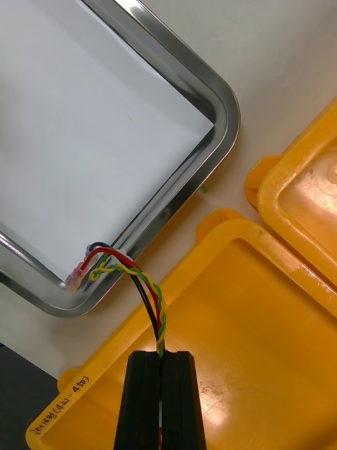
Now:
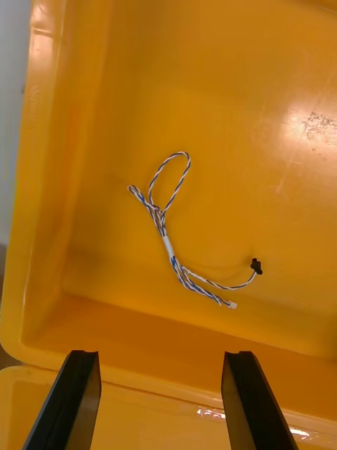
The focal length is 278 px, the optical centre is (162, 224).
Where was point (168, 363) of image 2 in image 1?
out of view
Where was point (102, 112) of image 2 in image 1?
out of view
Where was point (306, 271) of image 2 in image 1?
out of view
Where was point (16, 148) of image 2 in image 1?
[315, 28]
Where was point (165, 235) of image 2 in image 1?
out of view
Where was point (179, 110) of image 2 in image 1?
out of view
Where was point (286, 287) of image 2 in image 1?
out of view
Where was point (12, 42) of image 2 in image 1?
out of view
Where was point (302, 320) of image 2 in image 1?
out of view
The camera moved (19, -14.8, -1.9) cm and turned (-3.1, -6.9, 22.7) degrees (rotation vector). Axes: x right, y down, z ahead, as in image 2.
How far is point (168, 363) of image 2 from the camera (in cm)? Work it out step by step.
Match in image 1: out of view, so can't triangulate
Depth by eye ≈ 22.6 cm
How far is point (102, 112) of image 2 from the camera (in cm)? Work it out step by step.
Match in image 1: out of view, so can't triangulate
Depth by eye ≈ 20.5 cm
